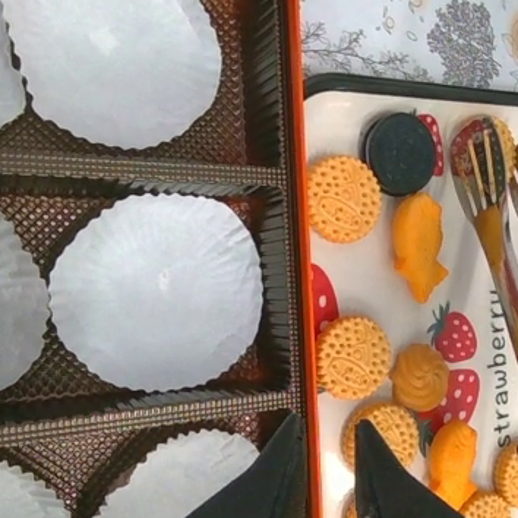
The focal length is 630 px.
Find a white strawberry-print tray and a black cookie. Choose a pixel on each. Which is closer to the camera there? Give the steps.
White strawberry-print tray: pixel (455, 322), depth ≈ 40.1 cm
Black cookie: pixel (400, 151), depth ≈ 36.0 cm
Comparison: 36.0 < 40.1
Answer: black cookie
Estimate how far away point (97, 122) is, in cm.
28.3
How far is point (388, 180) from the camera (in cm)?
35.8
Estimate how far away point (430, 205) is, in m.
0.36
